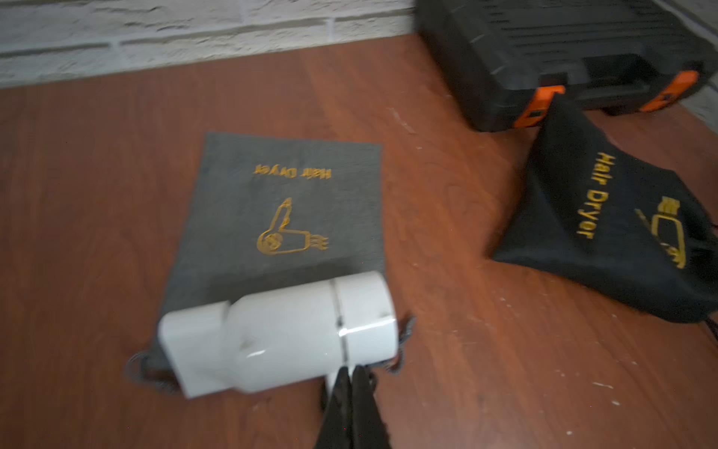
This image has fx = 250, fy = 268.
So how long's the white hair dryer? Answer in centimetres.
Best guess, 15.8 cm.
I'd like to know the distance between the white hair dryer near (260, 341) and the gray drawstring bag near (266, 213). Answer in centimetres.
About 14.5 cm, straight-line.
